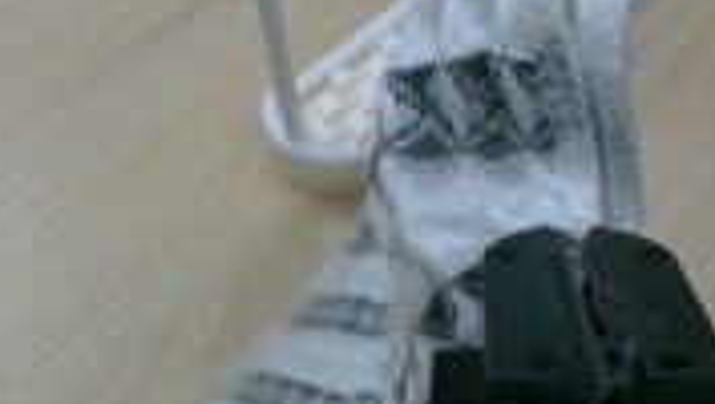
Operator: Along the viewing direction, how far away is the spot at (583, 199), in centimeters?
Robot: 11.1 cm
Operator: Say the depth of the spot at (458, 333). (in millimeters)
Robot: 105 mm
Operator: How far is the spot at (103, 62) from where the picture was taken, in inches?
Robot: 17.4 in
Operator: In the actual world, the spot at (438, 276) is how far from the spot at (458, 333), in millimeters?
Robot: 8 mm
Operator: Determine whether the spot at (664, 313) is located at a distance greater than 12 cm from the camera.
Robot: No
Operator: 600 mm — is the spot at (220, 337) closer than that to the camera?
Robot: Yes
